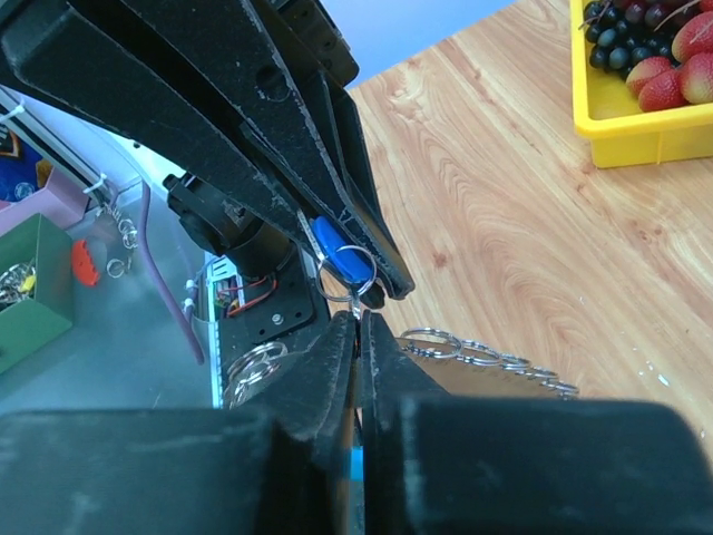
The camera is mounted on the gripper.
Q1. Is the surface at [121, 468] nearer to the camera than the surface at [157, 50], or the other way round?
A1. the surface at [121, 468]

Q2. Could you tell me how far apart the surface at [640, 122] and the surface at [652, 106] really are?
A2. approx. 0.058m

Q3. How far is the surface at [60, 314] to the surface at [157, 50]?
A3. approx. 0.577m

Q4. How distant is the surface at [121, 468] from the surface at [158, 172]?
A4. approx. 0.399m

